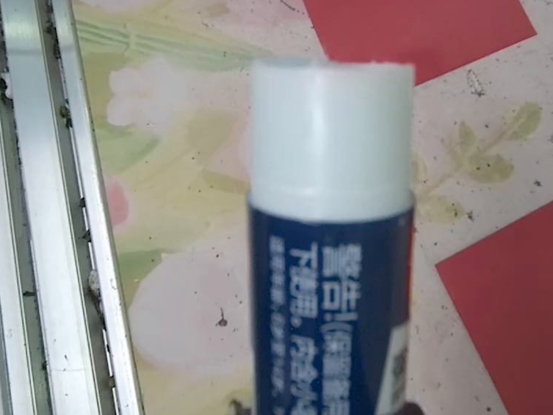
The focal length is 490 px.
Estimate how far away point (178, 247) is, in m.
0.25
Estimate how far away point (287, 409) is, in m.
0.07
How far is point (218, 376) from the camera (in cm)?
23.3
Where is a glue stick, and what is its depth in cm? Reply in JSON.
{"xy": [333, 113], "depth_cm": 5.9}
